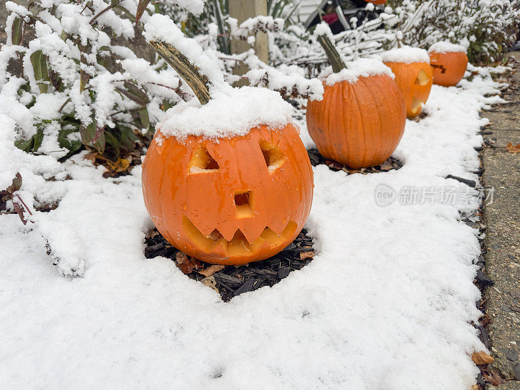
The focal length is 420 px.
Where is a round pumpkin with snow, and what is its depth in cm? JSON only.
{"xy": [223, 162], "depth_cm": 59.2}
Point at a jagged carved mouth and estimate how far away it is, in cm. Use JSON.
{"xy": [237, 239], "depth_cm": 67.0}
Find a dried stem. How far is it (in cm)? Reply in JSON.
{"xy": [184, 69], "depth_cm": 59.6}
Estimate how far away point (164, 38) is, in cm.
56.4
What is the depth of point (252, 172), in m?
0.598
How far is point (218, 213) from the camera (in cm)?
60.5
